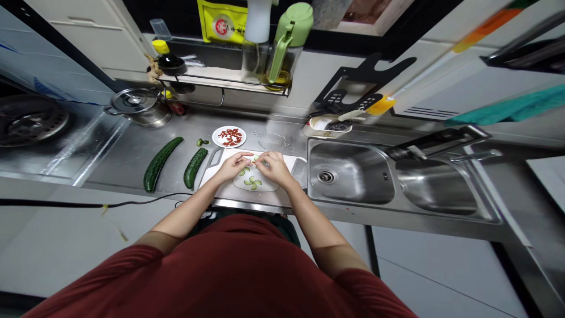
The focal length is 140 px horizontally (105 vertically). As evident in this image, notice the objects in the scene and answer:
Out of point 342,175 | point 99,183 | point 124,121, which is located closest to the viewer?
point 99,183

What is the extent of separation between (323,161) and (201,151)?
0.67 meters

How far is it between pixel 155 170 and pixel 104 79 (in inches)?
19.58

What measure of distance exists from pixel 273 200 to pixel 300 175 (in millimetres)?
160

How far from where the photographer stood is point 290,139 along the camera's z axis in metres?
0.67

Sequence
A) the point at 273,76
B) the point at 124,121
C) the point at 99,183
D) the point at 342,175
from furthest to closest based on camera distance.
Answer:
the point at 342,175
the point at 124,121
the point at 99,183
the point at 273,76

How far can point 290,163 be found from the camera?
1.973 ft

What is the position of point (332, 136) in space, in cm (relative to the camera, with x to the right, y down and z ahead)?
(21.7, -13.7, 70.7)

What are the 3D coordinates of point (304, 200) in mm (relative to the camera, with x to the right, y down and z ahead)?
(49, 135, 378)

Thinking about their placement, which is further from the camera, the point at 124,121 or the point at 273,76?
the point at 124,121

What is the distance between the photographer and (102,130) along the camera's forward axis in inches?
17.63

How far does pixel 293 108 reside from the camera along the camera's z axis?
0.63m

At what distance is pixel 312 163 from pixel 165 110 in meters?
0.80

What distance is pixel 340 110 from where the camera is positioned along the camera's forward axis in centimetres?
54.7

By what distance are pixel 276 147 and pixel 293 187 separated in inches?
11.68

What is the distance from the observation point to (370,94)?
0.54 metres

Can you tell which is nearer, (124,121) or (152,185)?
(152,185)

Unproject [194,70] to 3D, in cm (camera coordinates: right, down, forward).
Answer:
(-25.6, -34.7, 35.9)

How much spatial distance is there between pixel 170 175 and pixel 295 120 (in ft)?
2.00

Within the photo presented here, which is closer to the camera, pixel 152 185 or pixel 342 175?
pixel 152 185

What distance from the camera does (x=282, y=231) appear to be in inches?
19.01

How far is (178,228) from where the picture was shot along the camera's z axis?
0.28m

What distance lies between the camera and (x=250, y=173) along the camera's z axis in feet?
1.75
